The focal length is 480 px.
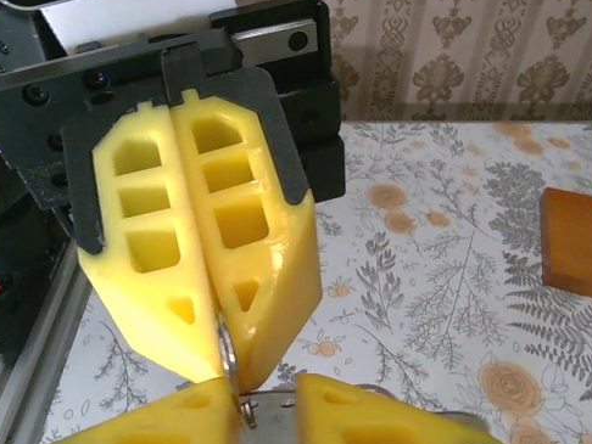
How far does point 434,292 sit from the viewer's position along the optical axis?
405mm

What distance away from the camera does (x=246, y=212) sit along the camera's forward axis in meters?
0.10

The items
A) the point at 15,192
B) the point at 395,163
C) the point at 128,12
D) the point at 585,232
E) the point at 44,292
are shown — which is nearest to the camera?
the point at 128,12

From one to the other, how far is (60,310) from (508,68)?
24.34 inches

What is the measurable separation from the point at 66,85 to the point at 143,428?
0.09 metres

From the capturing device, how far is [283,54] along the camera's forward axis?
13.9 centimetres

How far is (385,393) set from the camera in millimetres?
337

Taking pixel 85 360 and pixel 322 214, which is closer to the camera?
pixel 85 360

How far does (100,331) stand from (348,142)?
0.35 m

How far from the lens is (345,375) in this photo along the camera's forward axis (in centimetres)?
34.5

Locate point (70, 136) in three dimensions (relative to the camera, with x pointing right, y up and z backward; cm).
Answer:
(-5.4, 2.0, -10.9)

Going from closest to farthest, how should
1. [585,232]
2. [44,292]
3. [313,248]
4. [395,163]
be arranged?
[313,248] → [44,292] → [585,232] → [395,163]

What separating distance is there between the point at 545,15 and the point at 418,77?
164 millimetres

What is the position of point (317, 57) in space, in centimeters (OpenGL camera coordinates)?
(0.6, 5.0, -14.4)

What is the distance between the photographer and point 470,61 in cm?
64.3

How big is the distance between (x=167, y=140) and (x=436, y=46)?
0.60 metres

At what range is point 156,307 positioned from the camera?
9.0cm

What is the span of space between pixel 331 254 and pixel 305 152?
28.5 centimetres

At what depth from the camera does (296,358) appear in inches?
13.94

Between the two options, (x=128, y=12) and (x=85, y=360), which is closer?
(x=128, y=12)

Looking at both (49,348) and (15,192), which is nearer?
(15,192)

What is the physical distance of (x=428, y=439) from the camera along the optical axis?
6.7cm

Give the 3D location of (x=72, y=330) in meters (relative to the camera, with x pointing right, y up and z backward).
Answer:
(-0.177, -0.086, -0.365)
